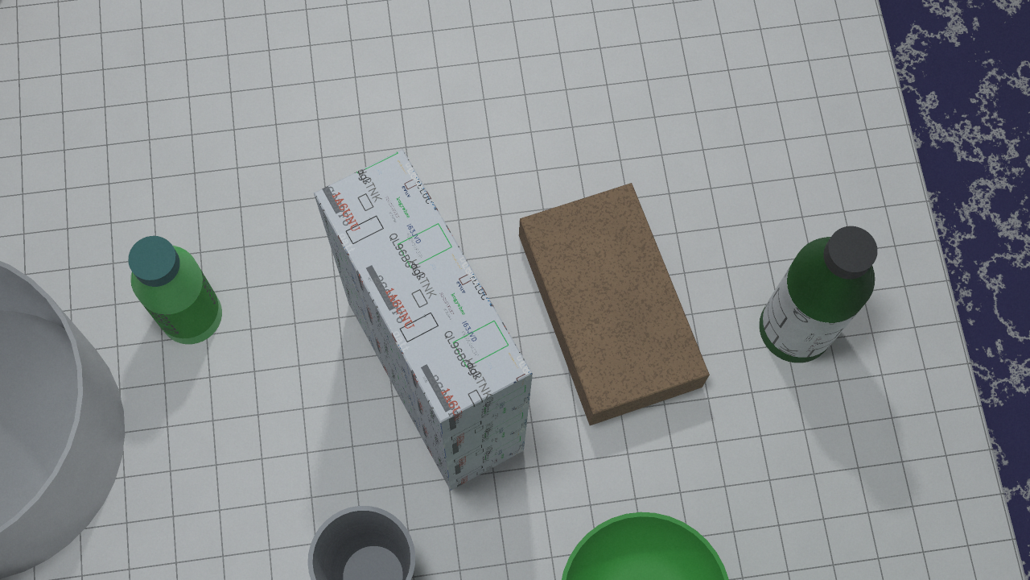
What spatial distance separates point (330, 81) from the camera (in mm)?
1044

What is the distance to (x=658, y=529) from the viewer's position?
0.920 meters

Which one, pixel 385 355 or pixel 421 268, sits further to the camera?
pixel 385 355

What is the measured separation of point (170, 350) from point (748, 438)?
41.4 centimetres

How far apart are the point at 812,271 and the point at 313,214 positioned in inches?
14.54

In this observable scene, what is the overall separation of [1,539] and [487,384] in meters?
0.320

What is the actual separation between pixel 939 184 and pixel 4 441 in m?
1.326

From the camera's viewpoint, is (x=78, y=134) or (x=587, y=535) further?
(x=78, y=134)

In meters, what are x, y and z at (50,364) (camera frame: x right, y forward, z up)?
(-0.328, 0.966, -0.052)

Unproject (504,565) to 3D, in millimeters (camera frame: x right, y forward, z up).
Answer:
(-7, 931, -187)

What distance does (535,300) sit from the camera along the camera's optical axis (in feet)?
3.252

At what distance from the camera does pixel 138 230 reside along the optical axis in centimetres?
100.3

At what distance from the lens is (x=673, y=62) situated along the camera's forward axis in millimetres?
1054

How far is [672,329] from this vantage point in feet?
3.111

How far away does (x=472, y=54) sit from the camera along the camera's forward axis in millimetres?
1054

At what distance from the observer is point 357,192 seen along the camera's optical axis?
31.11 inches

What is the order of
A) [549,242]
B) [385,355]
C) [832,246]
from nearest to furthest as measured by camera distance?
[832,246], [385,355], [549,242]

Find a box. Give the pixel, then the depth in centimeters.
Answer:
(611, 304), 95.3 centimeters
